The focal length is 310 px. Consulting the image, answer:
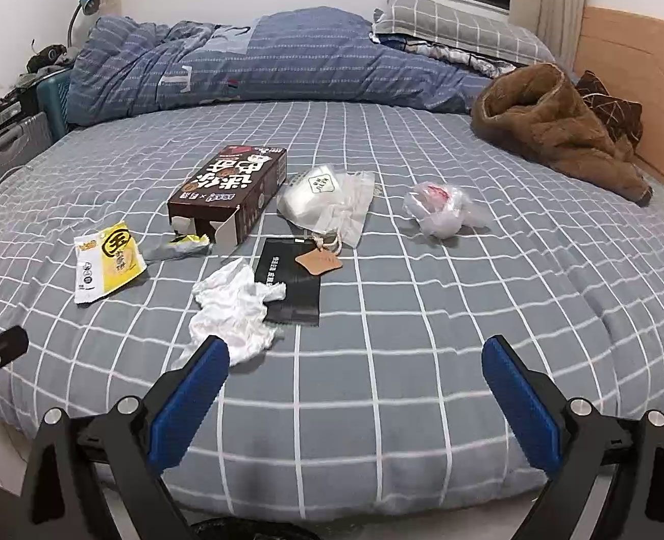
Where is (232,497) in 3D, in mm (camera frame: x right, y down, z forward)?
(-68, 150, 160)

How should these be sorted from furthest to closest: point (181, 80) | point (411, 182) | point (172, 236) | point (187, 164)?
1. point (181, 80)
2. point (187, 164)
3. point (411, 182)
4. point (172, 236)

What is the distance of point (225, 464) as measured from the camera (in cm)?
16.3

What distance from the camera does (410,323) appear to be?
235 mm

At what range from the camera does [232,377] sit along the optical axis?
7.64 inches

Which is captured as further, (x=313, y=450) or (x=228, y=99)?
(x=228, y=99)

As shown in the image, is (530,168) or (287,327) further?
(530,168)

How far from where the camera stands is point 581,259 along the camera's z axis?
11.37 inches

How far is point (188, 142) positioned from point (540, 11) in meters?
1.45

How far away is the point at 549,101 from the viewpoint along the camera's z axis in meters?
0.48

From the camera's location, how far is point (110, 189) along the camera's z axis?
41.2 cm

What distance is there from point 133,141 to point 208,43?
440 mm

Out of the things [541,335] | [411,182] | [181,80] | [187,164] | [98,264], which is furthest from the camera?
[181,80]

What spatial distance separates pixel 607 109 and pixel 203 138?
1061 millimetres

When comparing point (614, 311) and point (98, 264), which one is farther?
point (98, 264)

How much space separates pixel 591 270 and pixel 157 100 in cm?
116.9

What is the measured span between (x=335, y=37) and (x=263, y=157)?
2.163 ft

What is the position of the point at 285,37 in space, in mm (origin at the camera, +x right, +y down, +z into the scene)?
(-152, -673, 731)

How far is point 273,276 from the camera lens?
271 mm

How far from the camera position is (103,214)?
0.35 meters

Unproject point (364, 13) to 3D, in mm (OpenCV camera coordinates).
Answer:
(104, -1016, 942)

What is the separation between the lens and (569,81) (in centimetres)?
45.1

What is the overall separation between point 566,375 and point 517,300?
89mm
